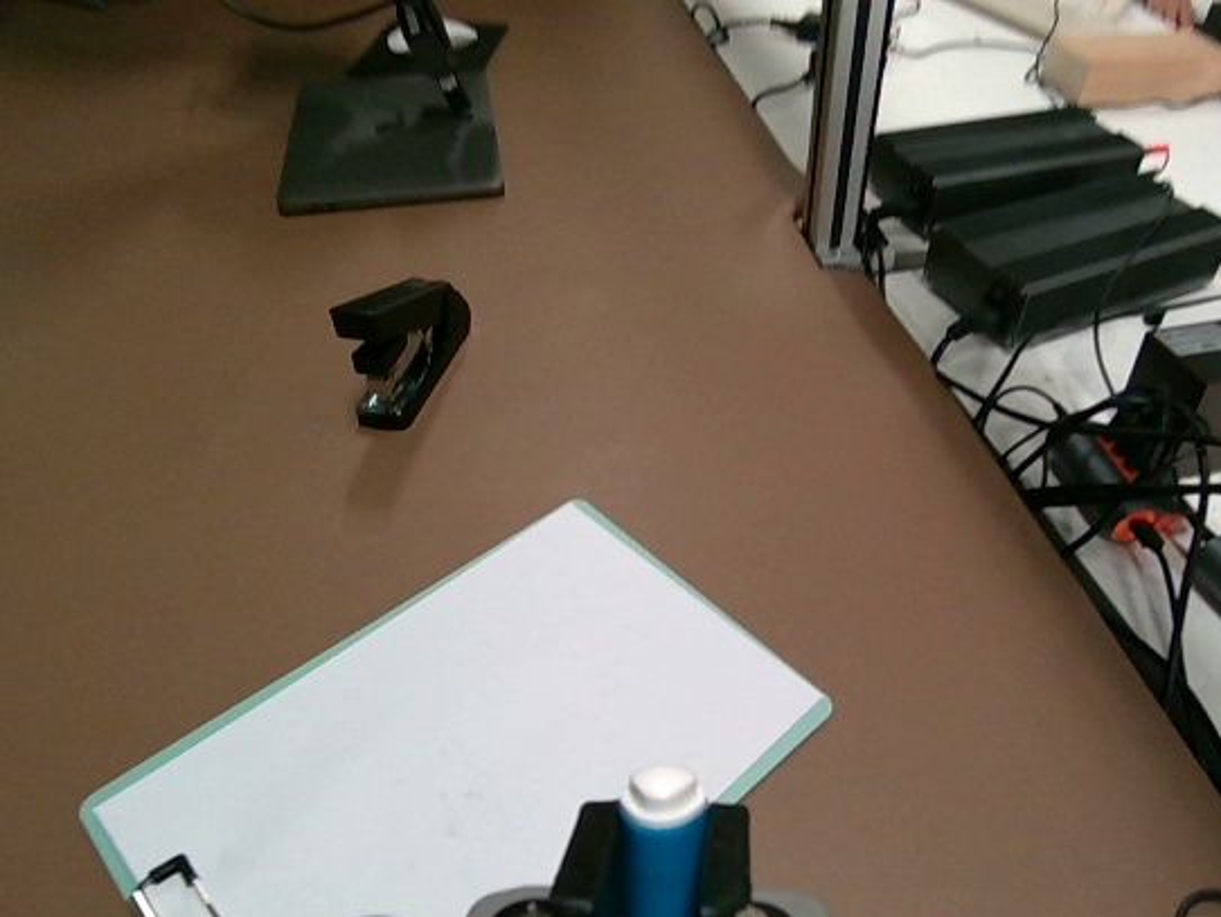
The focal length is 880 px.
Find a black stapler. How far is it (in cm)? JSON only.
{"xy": [408, 325], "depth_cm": 59.9}
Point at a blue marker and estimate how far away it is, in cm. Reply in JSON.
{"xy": [663, 805], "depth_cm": 14.4}
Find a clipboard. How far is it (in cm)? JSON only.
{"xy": [408, 778], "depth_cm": 43.1}
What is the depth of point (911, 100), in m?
1.076
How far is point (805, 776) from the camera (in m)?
0.440
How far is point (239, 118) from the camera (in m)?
0.972
